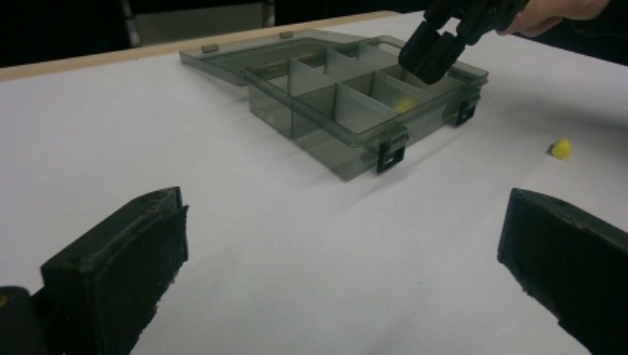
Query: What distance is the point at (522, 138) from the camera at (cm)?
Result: Roughly 30.3cm from the viewpoint.
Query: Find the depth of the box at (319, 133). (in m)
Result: 0.241m or so.
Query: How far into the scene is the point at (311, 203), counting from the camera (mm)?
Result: It's 214mm away.
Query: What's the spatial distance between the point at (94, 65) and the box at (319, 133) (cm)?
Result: Around 28.6cm, point to point.
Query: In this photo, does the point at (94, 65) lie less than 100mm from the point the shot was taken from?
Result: no
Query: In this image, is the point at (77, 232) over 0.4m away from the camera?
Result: no
